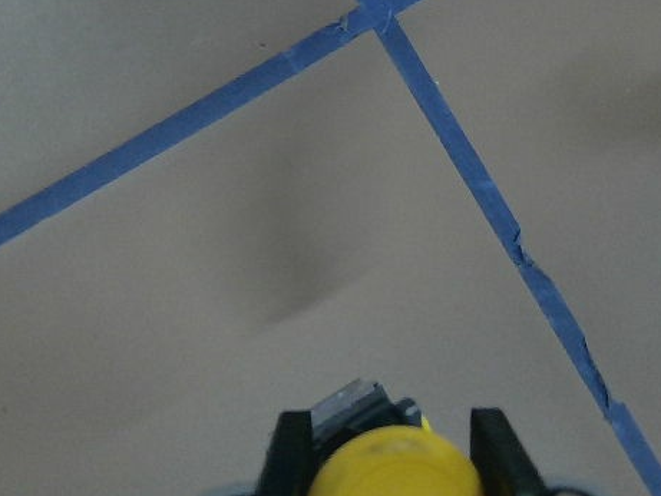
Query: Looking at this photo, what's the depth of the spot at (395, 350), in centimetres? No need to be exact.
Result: From where the picture was taken, the spot at (395, 350) is about 26cm away.
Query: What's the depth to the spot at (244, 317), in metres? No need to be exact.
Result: The distance between the lens and the spot at (244, 317) is 0.26m.
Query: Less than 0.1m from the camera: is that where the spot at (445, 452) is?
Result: no
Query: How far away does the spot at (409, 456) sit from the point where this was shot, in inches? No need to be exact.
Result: Seen from the camera, the spot at (409, 456) lies at a depth of 5in.
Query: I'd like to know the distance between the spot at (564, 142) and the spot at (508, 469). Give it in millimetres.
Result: The actual distance between the spot at (564, 142) and the spot at (508, 469) is close to 172mm.
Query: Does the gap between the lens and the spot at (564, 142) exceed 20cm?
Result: yes
